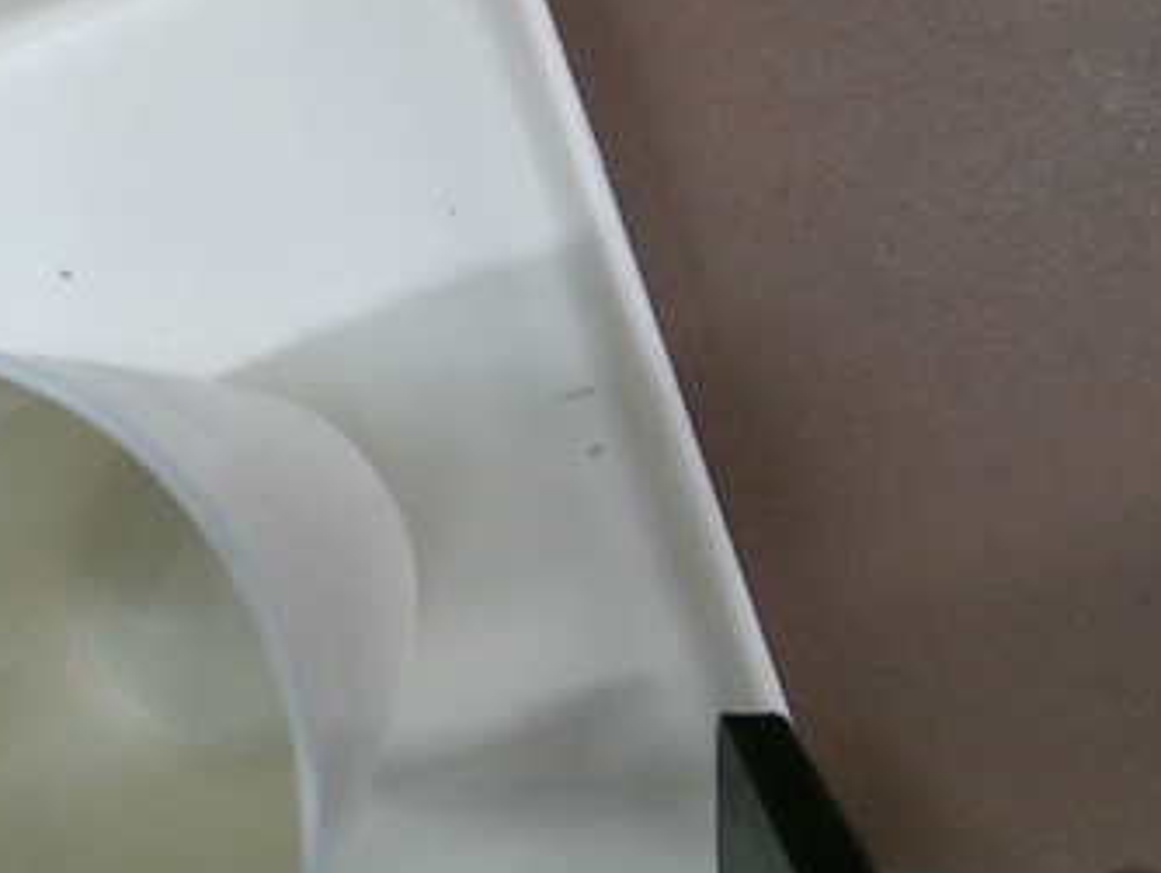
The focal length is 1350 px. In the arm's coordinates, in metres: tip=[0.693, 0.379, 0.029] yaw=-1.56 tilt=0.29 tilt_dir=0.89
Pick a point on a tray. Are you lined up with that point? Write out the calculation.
Tray: at (248, 130)
Where the gripper would land: (368, 687)
Gap right in the image ≈ -0.018 m
Gap up in the image ≈ 0.079 m
Image right, in the arm's axes = (cos(yaw), sin(yaw)) = (cos(-1.56), sin(-1.56)) = (0.011, -1.000)
Image up, in the arm's axes = (-sin(yaw), cos(yaw)) = (1.000, 0.011)
Move = gap right · image right + gap up · image up = -0.018 · (0.011, -1.000) + 0.079 · (1.000, 0.011) = (0.079, 0.019) m
Goal = tip + move = (0.693, 0.379) + (0.079, 0.019) = (0.772, 0.398) m
Length of the move = √(0.079² + 0.019²) = 0.081 m
Lined up (within 0.02 m)? 0.081 ≥ 0.02, so no
